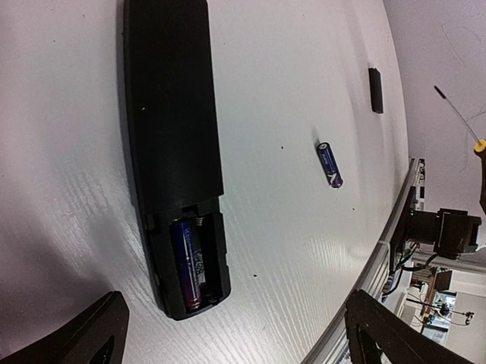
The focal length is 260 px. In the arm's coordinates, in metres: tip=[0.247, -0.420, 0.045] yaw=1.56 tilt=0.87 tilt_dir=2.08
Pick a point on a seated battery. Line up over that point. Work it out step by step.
Seated battery: at (188, 261)
Where the gripper would land: (196, 289)
Offset right in the picture ≈ -0.003 m
Offset up in the picture ≈ 0.015 m
Picture right, in the arm's axes = (cos(yaw), sin(yaw)) = (cos(1.56), sin(1.56)) = (0.011, 1.000)
Picture up, in the arm's axes = (-sin(yaw), cos(yaw)) = (-1.000, 0.011)
Move = offset right * picture right + offset up * picture up = -0.003 * (0.011, 1.000) + 0.015 * (-1.000, 0.011) = (-0.015, -0.003) m
New position = tip + move = (0.247, -0.420) + (-0.015, -0.003) = (0.232, -0.423) m
Distance to move = sqrt((-0.015)^2 + (-0.003)^2) = 0.015 m
Already lined up (within 0.02 m)? 0.015 < 0.02, so yes
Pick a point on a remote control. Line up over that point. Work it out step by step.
Remote control: at (171, 99)
Where the gripper would land: (196, 289)
Offset right in the picture ≈ -0.012 m
Offset up in the picture ≈ 0.083 m
Picture right, in the arm's axes = (cos(yaw), sin(yaw)) = (cos(1.56), sin(1.56)) = (0.011, 1.000)
Picture up, in the arm's axes = (-sin(yaw), cos(yaw)) = (-1.000, 0.011)
Move = offset right * picture right + offset up * picture up = -0.012 * (0.011, 1.000) + 0.083 * (-1.000, 0.011) = (-0.083, -0.011) m
New position = tip + move = (0.247, -0.420) + (-0.083, -0.011) = (0.164, -0.431) m
Distance to move = sqrt((-0.083)^2 + (-0.011)^2) = 0.084 m
Already lined up (within 0.02 m)? 0.084 >= 0.02, so no
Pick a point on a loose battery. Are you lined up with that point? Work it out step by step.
Loose battery: at (329, 164)
Where the gripper would land: (196, 289)
Offset right in the picture ≈ 0.129 m
Offset up in the picture ≈ 0.057 m
Picture right, in the arm's axes = (cos(yaw), sin(yaw)) = (cos(1.56), sin(1.56)) = (0.011, 1.000)
Picture up, in the arm's axes = (-sin(yaw), cos(yaw)) = (-1.000, 0.011)
Move = offset right * picture right + offset up * picture up = 0.129 * (0.011, 1.000) + 0.057 * (-1.000, 0.011) = (-0.056, 0.130) m
New position = tip + move = (0.247, -0.420) + (-0.056, 0.130) = (0.191, -0.290) m
Distance to move = sqrt((-0.056)^2 + 0.130^2) = 0.142 m
Lined up (within 0.02 m)? 0.142 >= 0.02, so no
